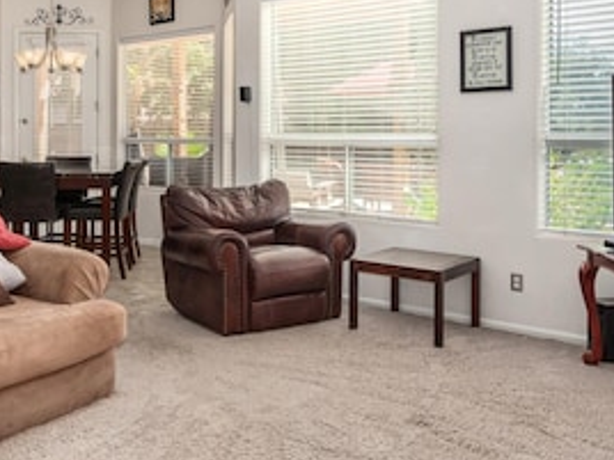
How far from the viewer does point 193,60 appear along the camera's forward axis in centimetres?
686

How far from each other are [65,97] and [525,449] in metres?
6.02

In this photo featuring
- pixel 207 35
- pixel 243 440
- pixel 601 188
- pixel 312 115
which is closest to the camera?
pixel 243 440

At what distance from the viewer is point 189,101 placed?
6.94m

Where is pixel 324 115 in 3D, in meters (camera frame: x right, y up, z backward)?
(0.11, 0.84, -5.16)

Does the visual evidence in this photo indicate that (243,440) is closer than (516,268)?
Yes

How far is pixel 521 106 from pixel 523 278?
1.00 meters

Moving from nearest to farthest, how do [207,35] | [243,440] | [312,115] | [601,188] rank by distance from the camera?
[243,440] → [601,188] → [312,115] → [207,35]

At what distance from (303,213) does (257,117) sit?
31.6 inches

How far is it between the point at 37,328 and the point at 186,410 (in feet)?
2.42

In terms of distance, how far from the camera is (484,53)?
4393 mm

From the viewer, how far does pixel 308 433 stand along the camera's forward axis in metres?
2.93

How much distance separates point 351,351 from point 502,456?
1.29 m

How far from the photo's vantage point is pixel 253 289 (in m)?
4.23

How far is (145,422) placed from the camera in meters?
2.93

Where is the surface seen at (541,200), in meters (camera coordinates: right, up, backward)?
(1.33, 0.20, -4.38)

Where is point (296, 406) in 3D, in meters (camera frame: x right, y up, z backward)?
(-0.06, -0.74, -3.20)

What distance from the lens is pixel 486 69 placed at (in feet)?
14.4

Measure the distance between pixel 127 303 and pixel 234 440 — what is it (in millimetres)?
2285

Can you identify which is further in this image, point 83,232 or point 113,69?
point 113,69

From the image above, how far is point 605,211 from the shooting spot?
4.24m

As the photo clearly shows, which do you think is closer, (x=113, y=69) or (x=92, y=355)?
(x=92, y=355)

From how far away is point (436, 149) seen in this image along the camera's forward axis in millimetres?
4713
